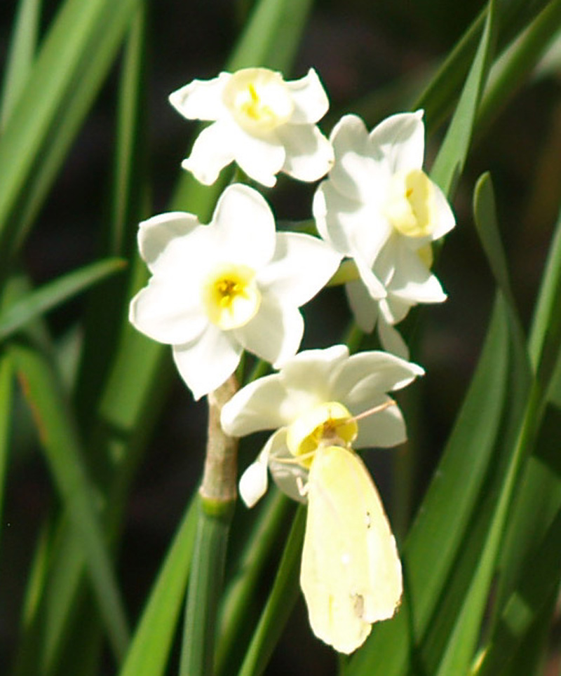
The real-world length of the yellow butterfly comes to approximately 0.030 meters.
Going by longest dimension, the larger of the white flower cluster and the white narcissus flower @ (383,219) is the white flower cluster.
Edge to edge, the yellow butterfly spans 0.014 meters.
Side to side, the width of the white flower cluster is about 0.046 meters.
